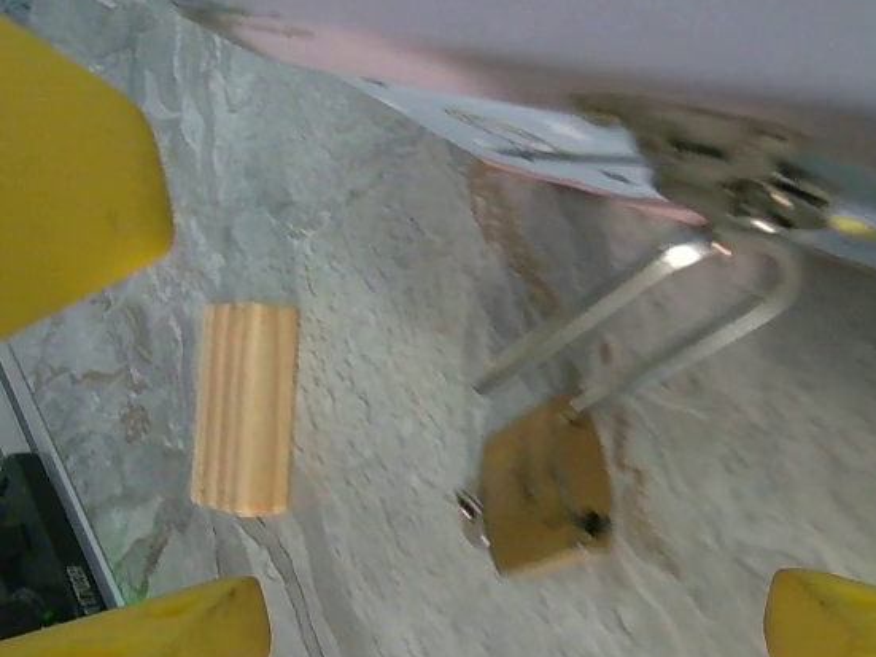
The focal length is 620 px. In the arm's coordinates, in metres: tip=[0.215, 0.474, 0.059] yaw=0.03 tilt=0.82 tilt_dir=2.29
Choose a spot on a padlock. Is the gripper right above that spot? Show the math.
Padlock: at (546, 484)
Where the gripper would land: (621, 568)
Error right in the picture: about -0.006 m
Error up in the picture: about 0.017 m
Picture right, in the arm's axes = (cos(yaw), sin(yaw)) = (cos(0.03), sin(0.03)) = (1.000, 0.030)
Picture up, in the arm's axes = (-sin(yaw), cos(yaw)) = (-0.030, 1.000)
Move = error right * picture right + error up * picture up = -0.006 * (1.000, 0.030) + 0.017 * (-0.030, 1.000) = (-0.007, 0.017) m
Target = tip + move = (0.215, 0.474) + (-0.007, 0.017) = (0.208, 0.491) m
Length of the move = sqrt((-0.007)^2 + 0.017^2) = 0.018 m
Lined up (within 0.02 m)? 0.018 < 0.02, so yes
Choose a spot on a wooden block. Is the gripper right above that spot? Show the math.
Wooden block: at (244, 403)
Where the gripper would land: (621, 568)
Error right in the picture: about -0.107 m
Error up in the picture: about 0.037 m
Picture right, in the arm's axes = (cos(yaw), sin(yaw)) = (cos(0.03), sin(0.03)) = (1.000, 0.030)
Picture up, in the arm's axes = (-sin(yaw), cos(yaw)) = (-0.030, 1.000)
Move = error right * picture right + error up * picture up = -0.107 * (1.000, 0.030) + 0.037 * (-0.030, 1.000) = (-0.108, 0.034) m
Target = tip + move = (0.215, 0.474) + (-0.108, 0.034) = (0.107, 0.508) m
Length of the move = sqrt((-0.108)^2 + 0.034^2) = 0.113 m
Lined up (within 0.02 m)? 0.113 >= 0.02, so no
